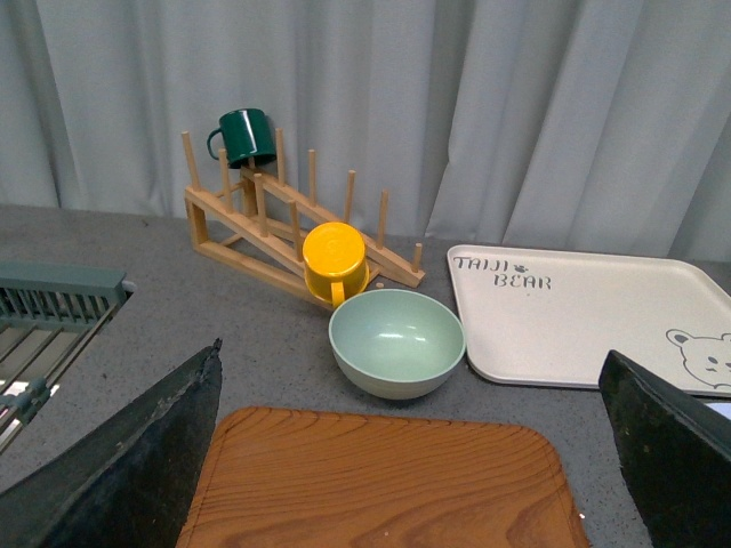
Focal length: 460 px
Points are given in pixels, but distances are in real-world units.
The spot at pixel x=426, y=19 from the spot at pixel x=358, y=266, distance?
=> Approx. 0.333 meters.
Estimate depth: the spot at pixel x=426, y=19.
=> Approx. 0.567 meters.
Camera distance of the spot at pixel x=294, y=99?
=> Approx. 0.644 meters.
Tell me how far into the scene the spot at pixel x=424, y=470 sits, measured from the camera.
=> Approx. 0.382 meters.
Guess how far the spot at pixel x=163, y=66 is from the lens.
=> Approx. 0.632 meters.
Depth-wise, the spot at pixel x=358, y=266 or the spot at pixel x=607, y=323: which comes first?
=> The spot at pixel x=358, y=266.
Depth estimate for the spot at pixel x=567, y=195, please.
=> Approx. 0.681 meters.
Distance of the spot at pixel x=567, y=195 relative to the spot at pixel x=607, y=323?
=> Approx. 0.206 meters.
